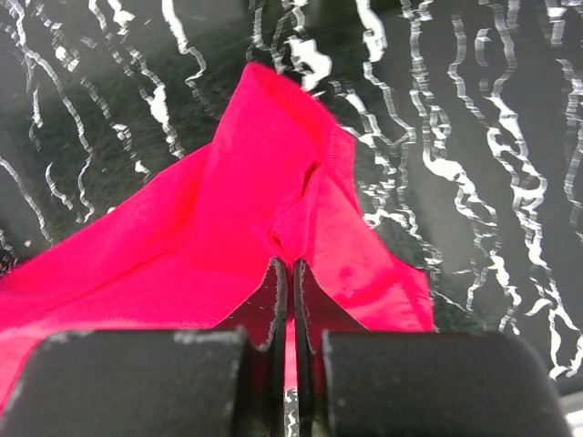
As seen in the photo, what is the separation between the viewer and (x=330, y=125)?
28.4cm

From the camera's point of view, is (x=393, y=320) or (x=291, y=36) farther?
(x=393, y=320)

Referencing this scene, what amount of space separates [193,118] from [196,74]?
1.36 inches

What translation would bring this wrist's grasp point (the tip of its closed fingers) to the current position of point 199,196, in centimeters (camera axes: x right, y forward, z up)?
(-7.3, 13.3, 4.0)

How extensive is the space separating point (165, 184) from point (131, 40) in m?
0.115

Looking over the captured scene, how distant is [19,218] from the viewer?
30.5 cm

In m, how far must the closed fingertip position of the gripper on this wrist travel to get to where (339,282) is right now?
0.158

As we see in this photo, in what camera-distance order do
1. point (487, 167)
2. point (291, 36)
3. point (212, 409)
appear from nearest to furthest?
1. point (212, 409)
2. point (291, 36)
3. point (487, 167)

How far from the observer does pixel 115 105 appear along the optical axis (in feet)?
0.939

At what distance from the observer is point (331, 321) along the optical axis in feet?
0.275

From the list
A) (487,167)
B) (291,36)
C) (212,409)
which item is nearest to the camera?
(212,409)

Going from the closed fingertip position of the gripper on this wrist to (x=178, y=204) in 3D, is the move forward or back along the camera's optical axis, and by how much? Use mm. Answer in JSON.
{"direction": "forward", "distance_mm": 141}

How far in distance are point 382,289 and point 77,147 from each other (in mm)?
282

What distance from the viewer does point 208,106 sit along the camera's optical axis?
0.942 ft

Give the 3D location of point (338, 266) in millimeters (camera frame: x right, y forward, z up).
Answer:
(36, 297, -36)

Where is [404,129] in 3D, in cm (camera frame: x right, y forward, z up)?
(9.0, 29.2, 7.6)

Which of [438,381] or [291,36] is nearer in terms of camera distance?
[438,381]

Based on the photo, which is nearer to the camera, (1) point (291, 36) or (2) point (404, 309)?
(1) point (291, 36)

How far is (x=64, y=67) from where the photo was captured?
0.280m

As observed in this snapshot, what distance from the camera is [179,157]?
29.5cm

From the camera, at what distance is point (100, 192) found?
30.1 cm

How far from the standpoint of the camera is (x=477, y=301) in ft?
1.064

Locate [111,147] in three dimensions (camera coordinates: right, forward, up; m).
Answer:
(-0.152, 0.293, 0.062)

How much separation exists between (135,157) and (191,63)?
0.295ft

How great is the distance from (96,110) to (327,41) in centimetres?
19.4

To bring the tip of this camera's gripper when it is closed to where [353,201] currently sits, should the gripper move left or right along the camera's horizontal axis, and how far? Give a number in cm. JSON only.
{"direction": "right", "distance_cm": 5.0}

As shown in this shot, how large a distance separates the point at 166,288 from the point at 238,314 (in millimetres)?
217
